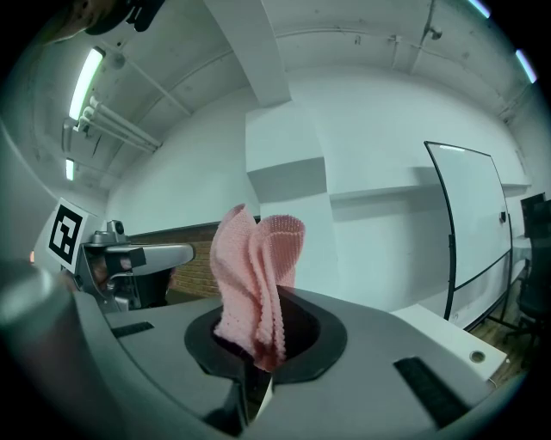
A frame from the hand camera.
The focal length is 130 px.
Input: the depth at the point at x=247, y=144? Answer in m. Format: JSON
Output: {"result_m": 0.696}
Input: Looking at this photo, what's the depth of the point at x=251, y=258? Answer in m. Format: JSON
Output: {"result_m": 0.097}
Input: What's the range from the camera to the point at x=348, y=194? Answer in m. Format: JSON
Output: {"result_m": 0.734}
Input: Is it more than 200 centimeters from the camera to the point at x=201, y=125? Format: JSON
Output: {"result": false}
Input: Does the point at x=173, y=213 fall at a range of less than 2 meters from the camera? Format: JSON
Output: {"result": true}
